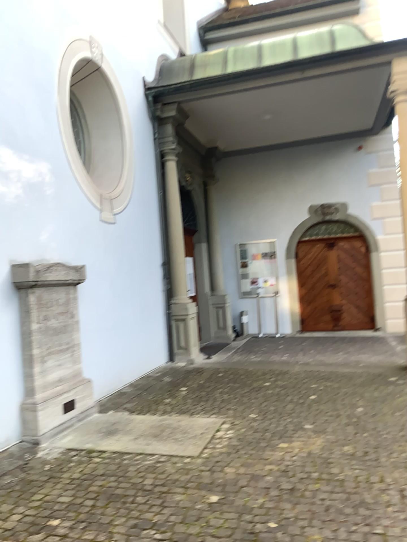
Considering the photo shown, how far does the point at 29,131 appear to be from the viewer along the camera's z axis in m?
4.26

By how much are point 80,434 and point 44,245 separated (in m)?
1.79

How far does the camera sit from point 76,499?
9.50 ft

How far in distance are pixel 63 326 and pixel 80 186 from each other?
5.09 feet

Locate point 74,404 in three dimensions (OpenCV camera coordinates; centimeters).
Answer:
(-119, 130, 419)

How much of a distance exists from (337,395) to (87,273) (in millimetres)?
3014

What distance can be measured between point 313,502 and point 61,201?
11.6 ft

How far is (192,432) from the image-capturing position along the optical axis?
158 inches

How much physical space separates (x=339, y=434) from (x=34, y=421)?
8.50 feet

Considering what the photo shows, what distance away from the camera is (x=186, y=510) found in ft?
8.62

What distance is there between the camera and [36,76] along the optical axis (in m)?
4.23

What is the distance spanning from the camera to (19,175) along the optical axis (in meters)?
4.10

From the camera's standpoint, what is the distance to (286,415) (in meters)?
4.32

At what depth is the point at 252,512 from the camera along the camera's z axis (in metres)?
2.55

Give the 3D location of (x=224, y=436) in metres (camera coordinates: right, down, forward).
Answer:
(0.19, 1.47, 3.86)

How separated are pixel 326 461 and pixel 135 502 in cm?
137

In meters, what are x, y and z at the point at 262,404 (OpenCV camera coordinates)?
(0.63, 1.45, 4.68)

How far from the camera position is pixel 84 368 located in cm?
451
